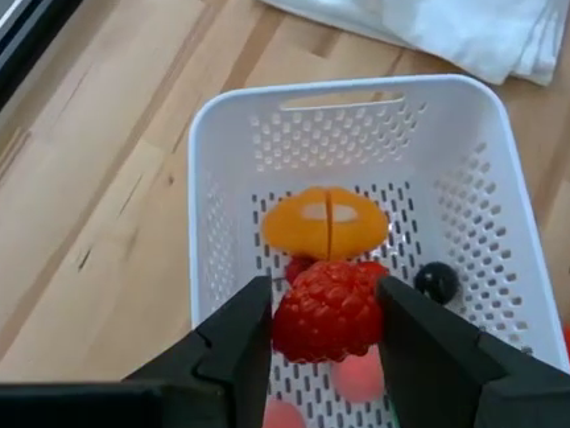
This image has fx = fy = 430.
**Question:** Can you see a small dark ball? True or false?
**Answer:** True.

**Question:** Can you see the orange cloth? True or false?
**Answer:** False.

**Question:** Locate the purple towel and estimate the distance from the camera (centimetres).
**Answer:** I can't answer that: there isn't a purple towel in the photo.

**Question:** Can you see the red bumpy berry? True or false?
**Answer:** True.

